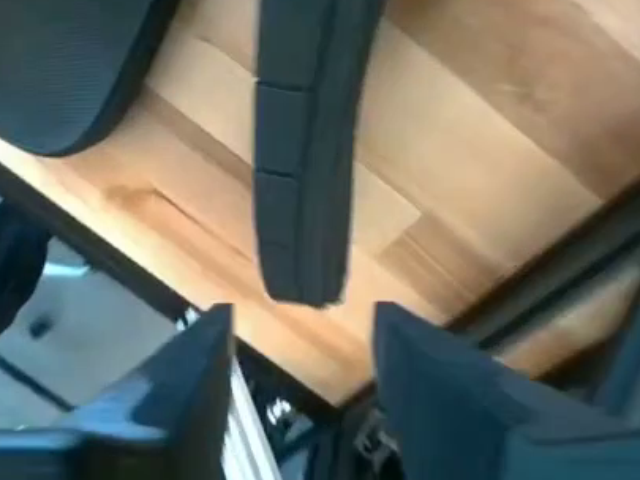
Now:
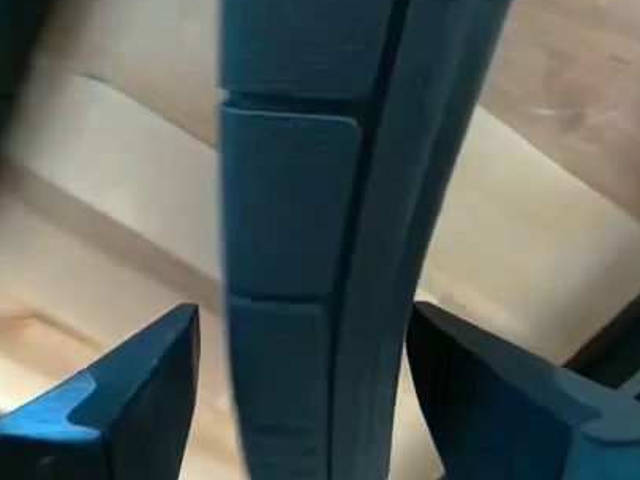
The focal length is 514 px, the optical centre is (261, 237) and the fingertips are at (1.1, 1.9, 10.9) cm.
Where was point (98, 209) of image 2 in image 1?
[200, 125]
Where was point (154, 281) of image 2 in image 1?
[230, 176]
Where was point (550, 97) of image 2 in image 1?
[508, 76]
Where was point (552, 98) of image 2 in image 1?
[509, 78]
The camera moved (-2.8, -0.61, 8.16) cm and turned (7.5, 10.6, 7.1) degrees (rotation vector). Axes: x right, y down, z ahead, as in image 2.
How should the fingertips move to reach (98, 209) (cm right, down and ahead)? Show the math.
In image 1: (200, 125)
Lens distortion: small
Corrected for the turn = (200, 125) rotated by (-7.5, -10.6, -7.1) degrees = (93, 205)
Shift in x = 93 - 98 = -5 px, too small to triangulate
Depth: about 15.6 cm
Right of the camera = (x - centre x) * depth / focal length = (98 - 261) * 15.6 / 514 = -4.9 cm
Down from the camera = (y - centre y) * depth / focal length = (209 - 237) * 15.6 / 514 = -0.8 cm
From the fingertips = (right, down, depth) - fingertips = (-4.9, -0.8, 15.6) - (1.1, 1.9, 10.9) = (-6.0, -2.7, 4.7) cm
Between the fingers? no
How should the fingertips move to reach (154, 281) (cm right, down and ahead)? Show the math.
In image 1: (230, 176)
Lens distortion: small
Corrected for the turn = (230, 176) rotated by (-7.5, -10.6, -7.1) degrees = (130, 253)
Shift in y = 253 - 281 = -28 px
Pixels from centre = 253 - 237 = 16 px
Depth = (focal length * move down - pixels from centre * move ahead) / shift = (514 * (-0.61) - 16 * 8.16) / (-28) = (-313.54 - 130.56) / (-28) = -444.1 / (-28) = 15.9 cm
Right of the camera = (x - centre x) * depth / focal length = (154 - 261) * 15.9 / 514 = -3.3 cm
Down from the camera = (y - centre y) * depth / focal length = (281 - 237) * 15.9 / 514 = 1.4 cm
From the fingertips = (right, down, depth) - fingertips = (-3.3, 1.4, 15.9) - (1.1, 1.9, 10.9) = (-4.4, -0.5, 5.0) cm
Between the fingers? no
